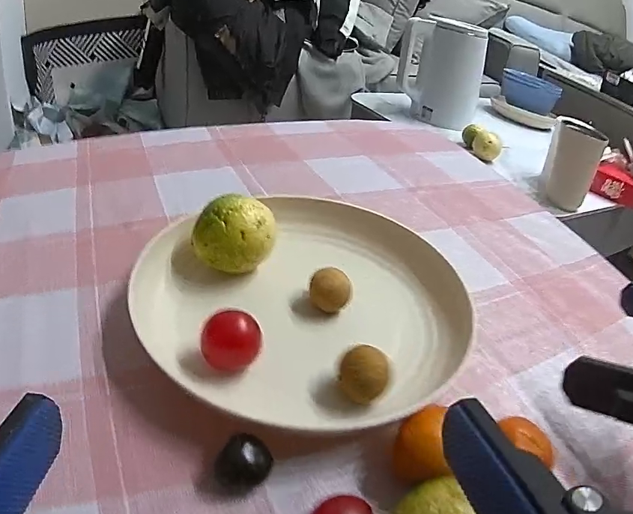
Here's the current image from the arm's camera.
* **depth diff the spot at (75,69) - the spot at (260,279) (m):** 1.36
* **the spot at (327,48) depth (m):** 1.24
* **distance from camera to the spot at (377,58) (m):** 1.37
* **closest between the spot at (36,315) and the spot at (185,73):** spot at (36,315)
